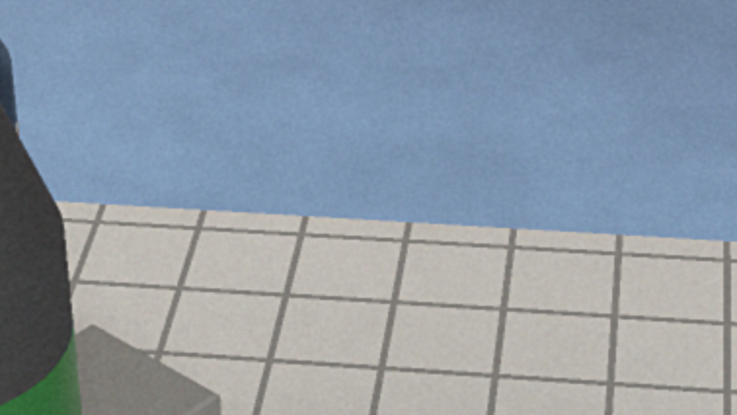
the depth at point <18, 357> in centimeters? Answer: approx. 47.8 cm
How much distance separates the camera from point <677, 225> in centimeters? Answer: approx. 73.6 cm
Range to point <182, 338> in centimeters? Answer: approx. 69.1 cm
From the camera's point of view, which is nearer: point <420, 59> or point <41, 369>? Answer: point <41, 369>
Quick one: depth of point <324, 135> in centimeters? Answer: approx. 78.0 cm
